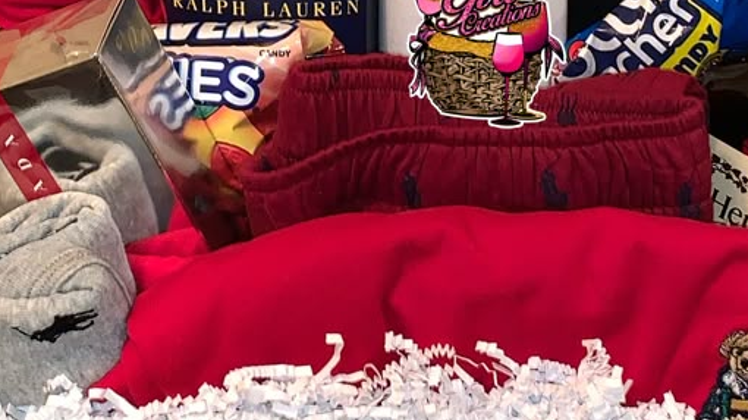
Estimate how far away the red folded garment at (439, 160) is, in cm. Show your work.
Edges: (253, 160), (710, 146)
Actual size ≈ 20.6 cm
Apparent size = √((710 - 253)² + (160 - 146)²) = 457 px
Focal length ≈ 1330 px
Distance = focal length · actual size / apparent size = 1330 · 20.6 / 457 = 60.0 cm
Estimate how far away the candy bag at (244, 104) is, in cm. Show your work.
Edges: (162, 46), (342, 46)
Actual size ≈ 9.4 cm
Apparent size = 342 - 162 = 180 px
Distance = focal length · actual size / apparent size = 1330 · 9.4 / 180 = 69.5 cm
